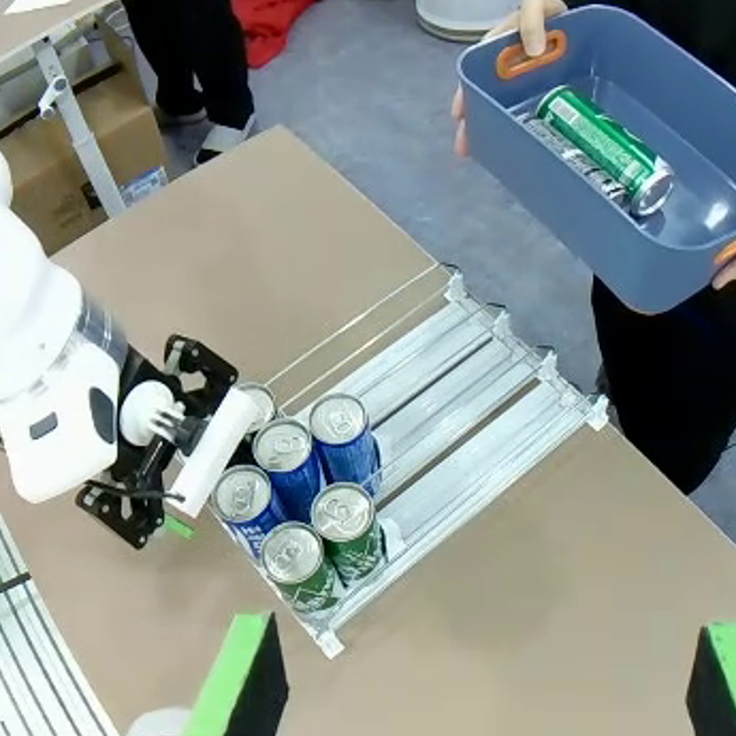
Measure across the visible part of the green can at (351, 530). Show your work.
Real size ≈ 4.5 cm
Endpoints: (326, 542), (376, 519)
Size in pixels = √((376 - 326)² + (542 - 519)²) = 55 px
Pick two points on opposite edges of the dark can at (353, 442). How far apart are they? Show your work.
Real size ≈ 5.0 cm
Endpoints: (320, 454), (375, 435)
Size in pixels = √((375 - 320)² + (454 - 435)²) = 58 px
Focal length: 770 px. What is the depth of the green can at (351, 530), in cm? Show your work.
Distance = focal length · real size / size in pixels = 770 · 4.5 / 55 = 63.0 cm
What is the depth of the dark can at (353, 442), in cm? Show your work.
Distance = focal length · real size / size in pixels = 770 · 5.0 / 58 = 66.4 cm
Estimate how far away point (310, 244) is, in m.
0.94
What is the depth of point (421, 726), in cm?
66.4
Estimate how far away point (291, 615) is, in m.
0.71
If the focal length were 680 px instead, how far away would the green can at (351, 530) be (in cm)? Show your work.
Distance = focal length · real size / size in pixels = 680 · 4.5 / 55 = 55.6 cm
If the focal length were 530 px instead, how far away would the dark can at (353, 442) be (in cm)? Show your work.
Distance = focal length · real size / size in pixels = 530 · 5.0 / 58 = 45.7 cm
